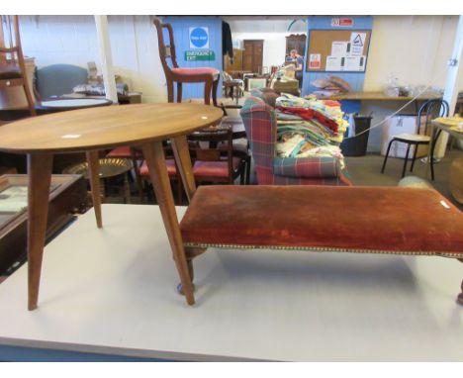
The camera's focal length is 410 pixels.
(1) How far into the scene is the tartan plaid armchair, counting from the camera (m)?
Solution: 2.83
